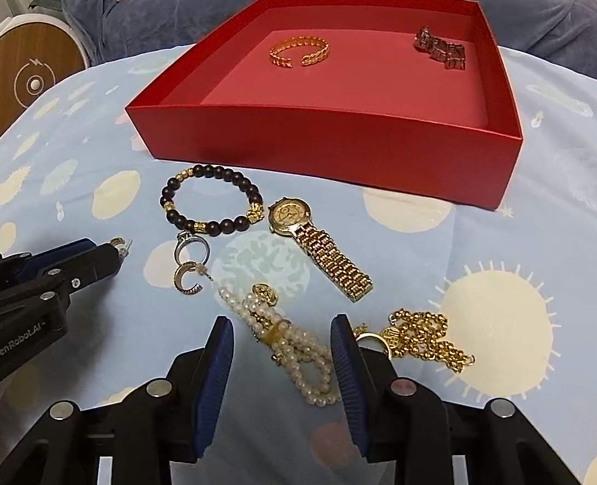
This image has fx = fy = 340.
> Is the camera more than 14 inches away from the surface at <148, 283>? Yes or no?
no
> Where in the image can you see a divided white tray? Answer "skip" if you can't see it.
skip
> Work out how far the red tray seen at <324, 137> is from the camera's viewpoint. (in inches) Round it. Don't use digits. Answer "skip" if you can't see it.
seven inches
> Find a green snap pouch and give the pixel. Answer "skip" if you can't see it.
skip
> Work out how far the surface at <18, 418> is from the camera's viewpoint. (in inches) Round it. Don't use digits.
five inches
